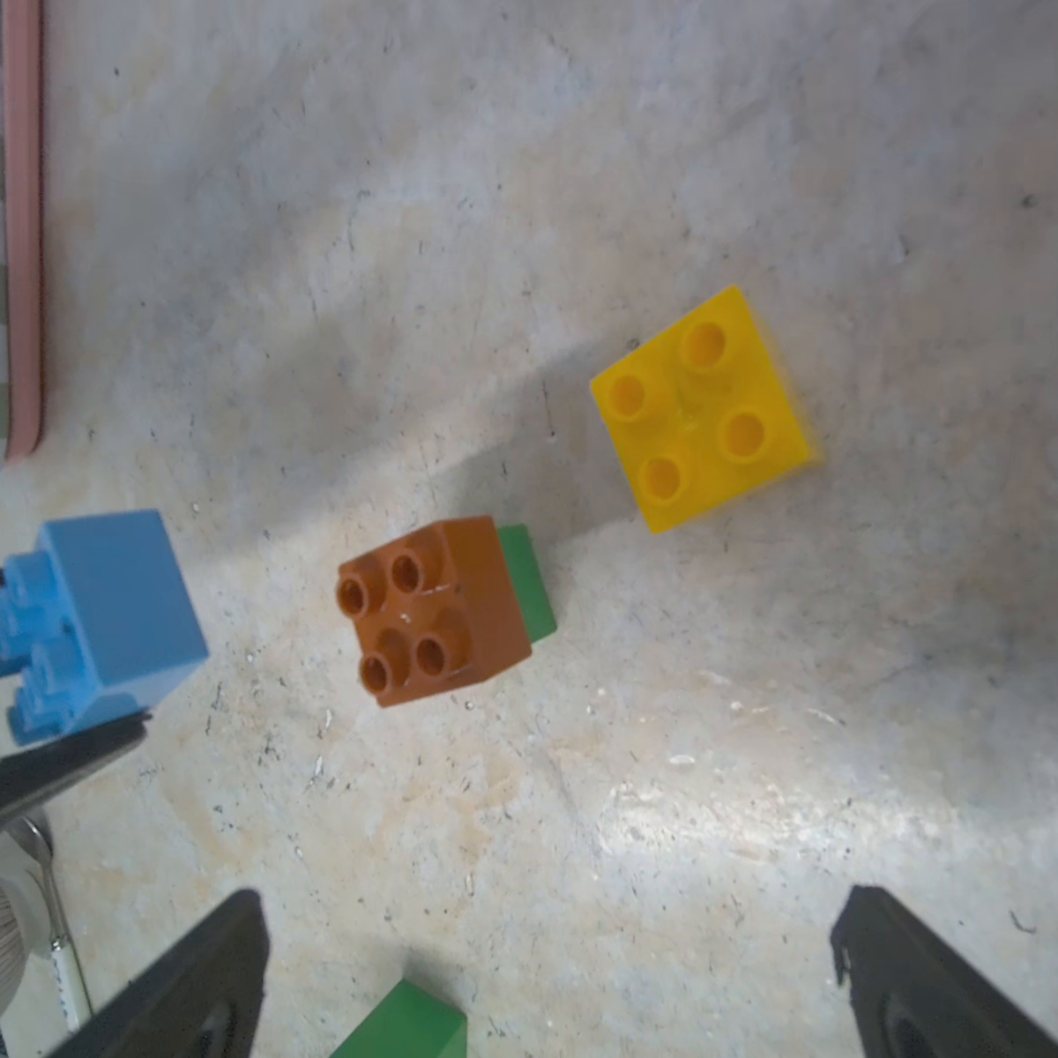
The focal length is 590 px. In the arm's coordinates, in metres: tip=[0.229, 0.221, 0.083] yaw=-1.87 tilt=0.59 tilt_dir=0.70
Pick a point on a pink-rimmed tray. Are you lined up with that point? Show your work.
Pink-rimmed tray: pixel (22, 228)
Going straight down, the gripper lands at: (701, 727)
Offset right in the image ~ -0.308 m
Offset up in the image ~ 0.159 m
Image right, in the arm's axes = (cos(yaw), sin(yaw)) = (cos(-1.87), sin(-1.87)) = (-0.295, -0.956)
Image up, in the arm's axes = (-sin(yaw), cos(yaw)) = (0.956, -0.295)
Move = offset right * image right + offset up * image up = -0.308 * (-0.295, -0.956) + 0.159 * (0.956, -0.295) = (0.243, 0.248) m
New position = tip + move = (0.229, 0.221) + (0.243, 0.248) = (0.472, 0.469) m
Distance to move = sqrt(0.243**2 + 0.248**2) = 0.347 m
Lined up (within 0.02 m)? 0.347 >= 0.02, so no
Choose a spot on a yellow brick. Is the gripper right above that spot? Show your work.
Yellow brick: pixel (708, 407)
Going straight down, the gripper lands at: (701, 727)
Offset right in the image ~ 0.010 m
Offset up in the image ~ 0.074 m
Image right, in the arm's axes = (cos(yaw), sin(yaw)) = (cos(-1.87), sin(-1.87)) = (-0.295, -0.956)
Image up, in the arm's axes = (-sin(yaw), cos(yaw)) = (0.956, -0.295)
Move = offset right * image right + offset up * image up = 0.010 * (-0.295, -0.956) + 0.074 * (0.956, -0.295) = (0.068, -0.031) m
New position = tip + move = (0.229, 0.221) + (0.068, -0.031) = (0.297, 0.190) m
Distance to move = sqrt(0.068**2 + (-0.031)**2) = 0.075 m
Lined up (within 0.02 m)? 0.075 >= 0.02, so no
